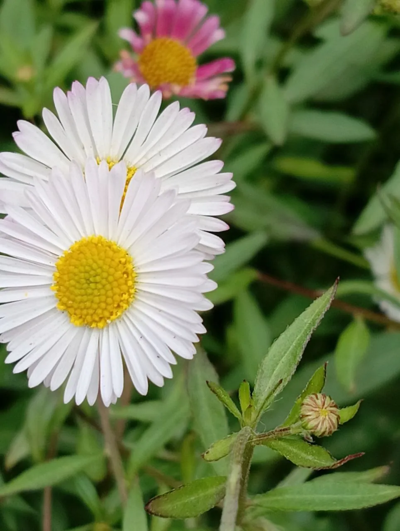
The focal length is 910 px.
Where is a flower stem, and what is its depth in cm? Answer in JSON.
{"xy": [113, 451], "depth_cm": 9.9}
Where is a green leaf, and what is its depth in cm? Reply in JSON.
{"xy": [288, 352], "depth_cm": 7.9}
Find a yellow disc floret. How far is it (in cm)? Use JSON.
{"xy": [94, 281], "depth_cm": 8.7}
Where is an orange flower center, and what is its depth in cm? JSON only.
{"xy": [167, 63], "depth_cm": 11.0}
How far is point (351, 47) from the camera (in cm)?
11.9
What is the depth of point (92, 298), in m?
0.09
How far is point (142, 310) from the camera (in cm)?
8.5
